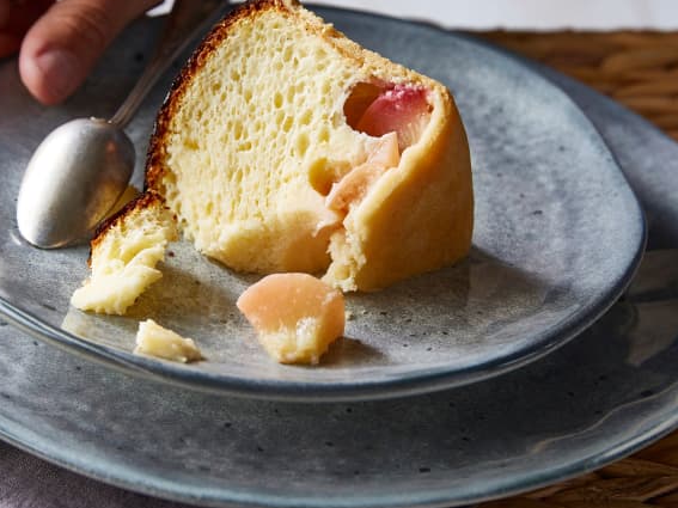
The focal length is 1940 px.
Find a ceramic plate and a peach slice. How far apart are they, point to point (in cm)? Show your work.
Ceramic plate: pixel (390, 330), depth ≈ 53.4 cm
Peach slice: pixel (293, 316), depth ≈ 51.7 cm
Offset in the image plane ≈ 2.8 cm
Depth offset = 53.4 - 51.7 = 1.7 cm
Straight-line distance = √(offset in the image plane² + depth offset²) = √(2.8² + 1.7²) = 3.3 cm
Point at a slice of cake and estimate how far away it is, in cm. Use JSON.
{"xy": [295, 161], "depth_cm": 56.4}
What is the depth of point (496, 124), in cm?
64.1
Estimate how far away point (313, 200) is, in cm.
55.7
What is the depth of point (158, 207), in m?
0.58
